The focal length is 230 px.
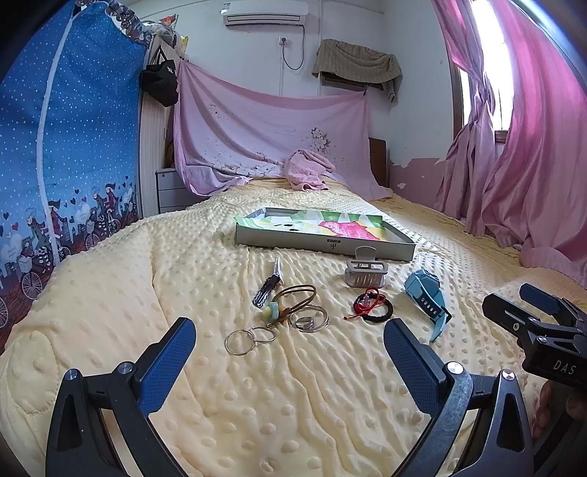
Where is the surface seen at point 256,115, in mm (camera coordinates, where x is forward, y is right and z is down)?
(1596, -277, -1156)

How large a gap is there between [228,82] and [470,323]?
2.146 meters

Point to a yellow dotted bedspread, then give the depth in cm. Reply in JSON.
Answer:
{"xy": [293, 403], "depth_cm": 14.8}

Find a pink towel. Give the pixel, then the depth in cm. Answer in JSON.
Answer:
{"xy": [306, 172], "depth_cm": 139.1}

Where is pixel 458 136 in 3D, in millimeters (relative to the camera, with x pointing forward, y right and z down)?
(926, 1008, -712)

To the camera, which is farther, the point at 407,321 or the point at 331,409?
the point at 407,321

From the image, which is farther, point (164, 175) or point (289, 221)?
point (164, 175)

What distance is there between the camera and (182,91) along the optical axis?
132.9 centimetres

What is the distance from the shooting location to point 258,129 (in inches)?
63.68

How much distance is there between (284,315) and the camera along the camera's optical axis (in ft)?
0.804

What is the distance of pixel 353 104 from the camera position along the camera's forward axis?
1670 mm

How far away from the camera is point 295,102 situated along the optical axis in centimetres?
163.1

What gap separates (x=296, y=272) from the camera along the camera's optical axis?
327mm

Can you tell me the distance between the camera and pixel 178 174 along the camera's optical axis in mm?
1350

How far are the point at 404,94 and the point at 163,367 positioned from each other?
2.253m

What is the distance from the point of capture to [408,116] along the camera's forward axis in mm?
1448

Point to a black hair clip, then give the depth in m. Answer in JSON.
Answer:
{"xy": [269, 284], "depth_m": 0.293}

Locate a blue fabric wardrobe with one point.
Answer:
(66, 146)

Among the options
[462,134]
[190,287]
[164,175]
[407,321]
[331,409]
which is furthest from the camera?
[164,175]

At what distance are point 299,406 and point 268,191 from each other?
1125 millimetres

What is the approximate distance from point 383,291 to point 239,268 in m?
0.209

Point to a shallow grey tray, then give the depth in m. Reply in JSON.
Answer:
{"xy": [325, 243], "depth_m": 0.395}
